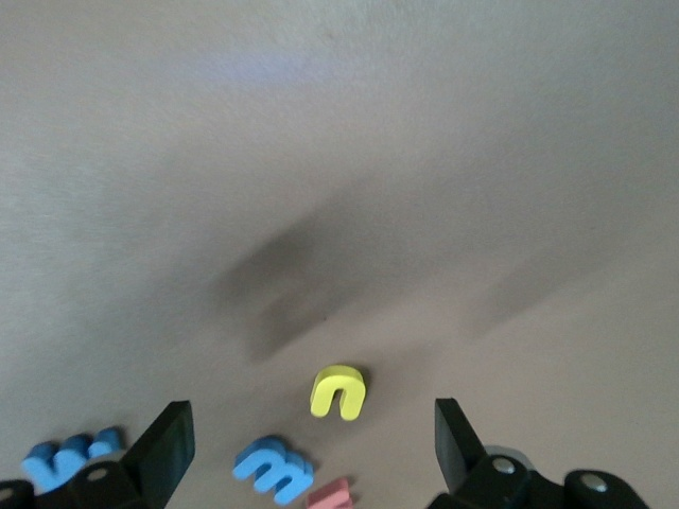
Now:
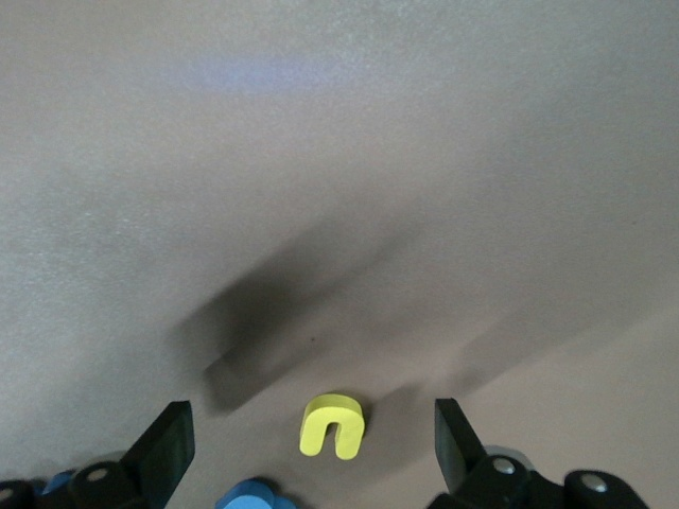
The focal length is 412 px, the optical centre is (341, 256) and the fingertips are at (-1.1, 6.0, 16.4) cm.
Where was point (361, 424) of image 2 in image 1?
[362, 390]
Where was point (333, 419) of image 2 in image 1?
[339, 386]
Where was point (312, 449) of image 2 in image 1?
[321, 411]
